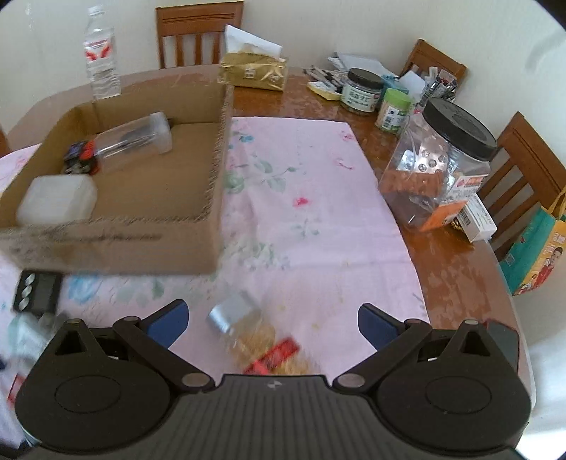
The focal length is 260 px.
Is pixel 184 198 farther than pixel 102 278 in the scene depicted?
Yes

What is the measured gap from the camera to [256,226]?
26.6 cm

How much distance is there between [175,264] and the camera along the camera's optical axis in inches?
8.06

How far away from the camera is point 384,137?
1.343 ft

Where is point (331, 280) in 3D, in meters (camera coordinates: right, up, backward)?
(0.054, -0.035, -0.241)

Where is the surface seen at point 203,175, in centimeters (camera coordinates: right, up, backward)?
(-7.9, 7.6, -28.3)

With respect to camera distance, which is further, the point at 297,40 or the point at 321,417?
the point at 297,40

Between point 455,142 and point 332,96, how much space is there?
1.089 feet

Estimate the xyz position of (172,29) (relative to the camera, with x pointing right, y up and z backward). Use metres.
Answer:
(-0.444, 0.929, -0.800)

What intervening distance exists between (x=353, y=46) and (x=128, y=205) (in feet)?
4.47

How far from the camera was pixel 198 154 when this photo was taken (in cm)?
30.6

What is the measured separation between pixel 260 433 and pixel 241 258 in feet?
0.68

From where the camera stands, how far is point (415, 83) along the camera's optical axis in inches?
38.02

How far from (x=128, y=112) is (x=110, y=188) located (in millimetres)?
139

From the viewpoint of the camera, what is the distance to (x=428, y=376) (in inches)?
2.03

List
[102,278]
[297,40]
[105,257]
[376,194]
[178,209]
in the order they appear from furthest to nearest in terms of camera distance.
[297,40], [376,194], [178,209], [102,278], [105,257]

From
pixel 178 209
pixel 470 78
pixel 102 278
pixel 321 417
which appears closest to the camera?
pixel 321 417

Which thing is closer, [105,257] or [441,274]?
[105,257]

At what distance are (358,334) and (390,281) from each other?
0.07m

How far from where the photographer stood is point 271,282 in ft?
0.77

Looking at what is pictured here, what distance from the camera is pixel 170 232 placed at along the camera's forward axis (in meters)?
0.17

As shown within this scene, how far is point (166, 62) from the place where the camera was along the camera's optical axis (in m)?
0.93

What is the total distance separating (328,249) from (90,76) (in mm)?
546
